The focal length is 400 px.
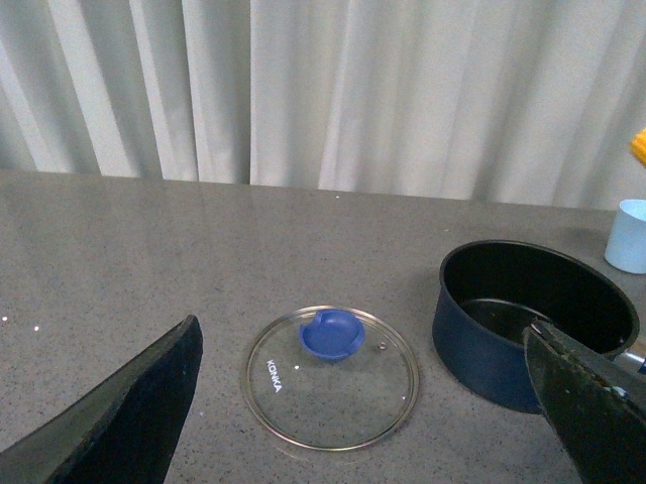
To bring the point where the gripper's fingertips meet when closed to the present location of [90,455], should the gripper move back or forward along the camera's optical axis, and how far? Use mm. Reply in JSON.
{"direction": "back", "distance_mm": 41}

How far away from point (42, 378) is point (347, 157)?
1.762 ft

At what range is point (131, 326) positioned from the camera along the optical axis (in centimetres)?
44.3

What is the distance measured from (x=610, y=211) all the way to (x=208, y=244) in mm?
692

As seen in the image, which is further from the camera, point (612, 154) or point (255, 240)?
point (612, 154)

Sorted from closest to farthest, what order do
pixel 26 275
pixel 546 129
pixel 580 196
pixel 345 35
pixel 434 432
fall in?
pixel 434 432
pixel 26 275
pixel 345 35
pixel 546 129
pixel 580 196

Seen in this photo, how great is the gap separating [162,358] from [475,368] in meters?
0.339

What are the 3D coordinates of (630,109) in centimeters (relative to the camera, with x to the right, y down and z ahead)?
(49.4, -22.2, 63.9)

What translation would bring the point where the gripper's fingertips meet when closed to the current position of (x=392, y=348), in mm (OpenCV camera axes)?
(64, 83, 317)

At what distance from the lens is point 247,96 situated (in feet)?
2.260

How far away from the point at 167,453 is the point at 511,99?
2.380 feet

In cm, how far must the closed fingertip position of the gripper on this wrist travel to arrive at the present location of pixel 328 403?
28.5

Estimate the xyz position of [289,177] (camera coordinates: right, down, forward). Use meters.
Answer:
(-0.061, -0.131, 0.754)

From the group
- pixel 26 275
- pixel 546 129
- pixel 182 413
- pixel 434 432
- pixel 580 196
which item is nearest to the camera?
pixel 182 413

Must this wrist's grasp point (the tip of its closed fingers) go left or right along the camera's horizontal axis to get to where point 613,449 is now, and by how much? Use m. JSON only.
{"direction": "right", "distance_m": 0.045}

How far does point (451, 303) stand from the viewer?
1.194 feet

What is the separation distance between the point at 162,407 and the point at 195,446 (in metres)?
0.284

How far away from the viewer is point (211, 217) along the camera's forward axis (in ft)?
2.177

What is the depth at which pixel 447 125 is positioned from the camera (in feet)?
2.172

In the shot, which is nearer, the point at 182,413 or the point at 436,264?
the point at 182,413

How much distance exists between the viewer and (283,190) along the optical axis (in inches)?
29.83

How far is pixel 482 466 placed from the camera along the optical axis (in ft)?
1.035

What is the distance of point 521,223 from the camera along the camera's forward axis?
66.4 centimetres

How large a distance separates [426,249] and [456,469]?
1.072 ft

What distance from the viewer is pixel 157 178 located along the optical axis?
79.7cm

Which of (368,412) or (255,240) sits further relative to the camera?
(255,240)

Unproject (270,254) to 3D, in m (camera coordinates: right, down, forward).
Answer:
(-0.073, 0.010, 0.570)
